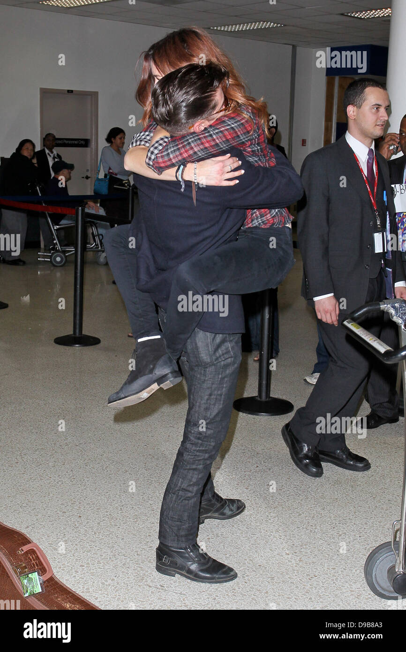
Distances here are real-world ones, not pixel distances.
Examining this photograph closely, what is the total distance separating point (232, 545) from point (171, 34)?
5.66 ft

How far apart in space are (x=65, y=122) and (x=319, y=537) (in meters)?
10.3

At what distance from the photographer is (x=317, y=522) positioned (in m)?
2.65

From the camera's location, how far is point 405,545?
195 centimetres

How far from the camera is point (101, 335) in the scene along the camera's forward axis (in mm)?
5492

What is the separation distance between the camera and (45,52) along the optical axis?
10.8 metres

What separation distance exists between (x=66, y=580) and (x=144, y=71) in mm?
1590

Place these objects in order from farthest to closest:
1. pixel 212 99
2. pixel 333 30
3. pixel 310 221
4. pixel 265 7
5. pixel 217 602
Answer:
pixel 333 30 → pixel 265 7 → pixel 310 221 → pixel 217 602 → pixel 212 99

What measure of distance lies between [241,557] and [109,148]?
810 cm

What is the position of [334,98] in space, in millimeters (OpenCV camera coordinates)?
(2880, -4993, 14977)

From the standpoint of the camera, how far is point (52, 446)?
3311 mm

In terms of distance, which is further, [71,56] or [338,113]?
[338,113]

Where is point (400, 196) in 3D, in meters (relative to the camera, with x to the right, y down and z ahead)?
(0.97, -0.63, 3.33)

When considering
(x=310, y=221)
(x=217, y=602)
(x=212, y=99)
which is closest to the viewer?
(x=212, y=99)

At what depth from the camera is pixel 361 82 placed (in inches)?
118

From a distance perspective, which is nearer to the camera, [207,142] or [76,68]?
[207,142]

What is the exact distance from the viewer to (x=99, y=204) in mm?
10180

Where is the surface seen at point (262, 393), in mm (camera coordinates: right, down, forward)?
(351, 395, 3996)

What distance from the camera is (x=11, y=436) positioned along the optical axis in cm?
341

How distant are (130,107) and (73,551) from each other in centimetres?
1092

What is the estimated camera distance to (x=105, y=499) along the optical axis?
2.79m

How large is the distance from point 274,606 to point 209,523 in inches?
22.8
